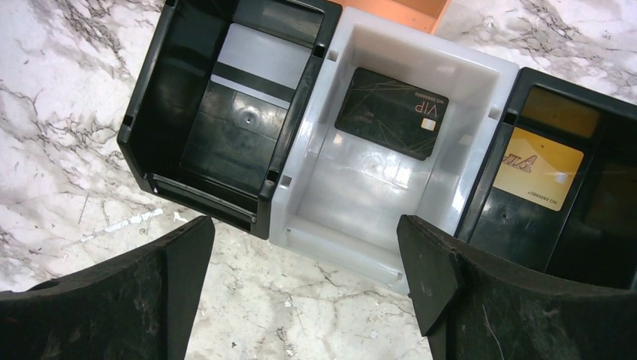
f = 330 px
Query: Trimming a strip off just one side edge, which side, right or left, would you crop to cut out the dark card near [391, 112] but keep the silver-white card near [258, 56]?
Result: Right.
Query: Which side of the gold credit card near [537, 169], left or right, should a spoon go if it must sit between the gold credit card near [537, 169] and the silver-white card near [258, 56] in the picture?
Result: Left.
Query: To push the gold credit card near [537, 169] toward the dark card near [391, 112], should I put my hand on the left or right side of the gold credit card near [537, 169], as seen from the camera?
Result: Right.
